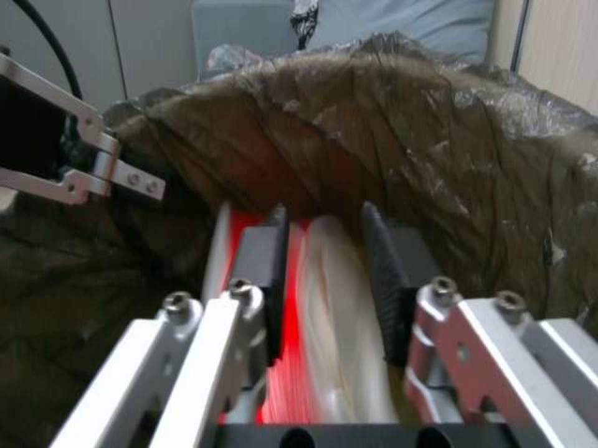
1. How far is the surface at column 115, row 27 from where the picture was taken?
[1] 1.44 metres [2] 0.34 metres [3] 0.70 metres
1
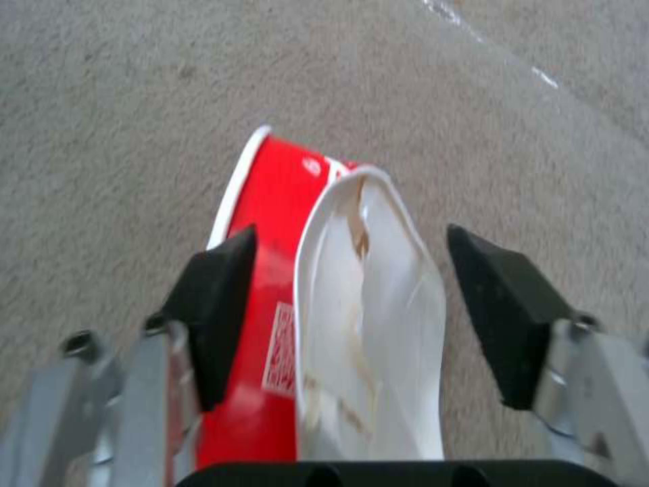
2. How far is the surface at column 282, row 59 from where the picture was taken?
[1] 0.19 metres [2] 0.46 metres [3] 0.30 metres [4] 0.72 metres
1
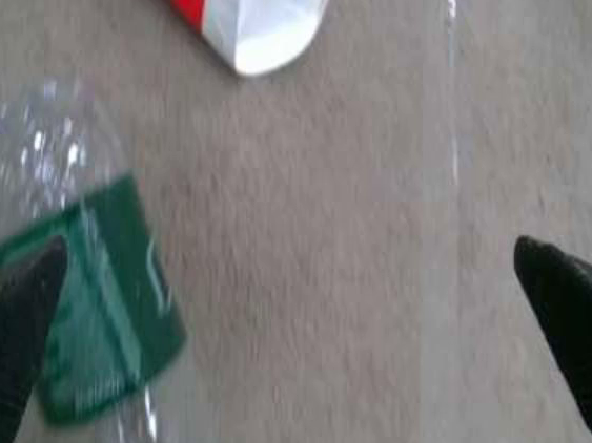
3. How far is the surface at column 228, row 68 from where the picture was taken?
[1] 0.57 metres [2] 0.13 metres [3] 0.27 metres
3
